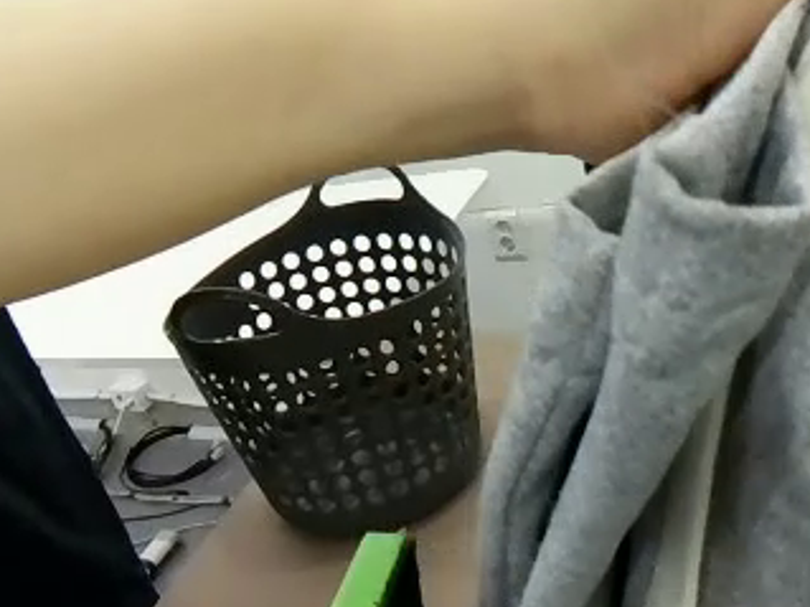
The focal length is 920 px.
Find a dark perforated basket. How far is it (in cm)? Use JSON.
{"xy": [323, 344], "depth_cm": 61.4}
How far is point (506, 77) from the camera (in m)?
0.168
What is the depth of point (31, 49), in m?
0.165
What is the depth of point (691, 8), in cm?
16.3
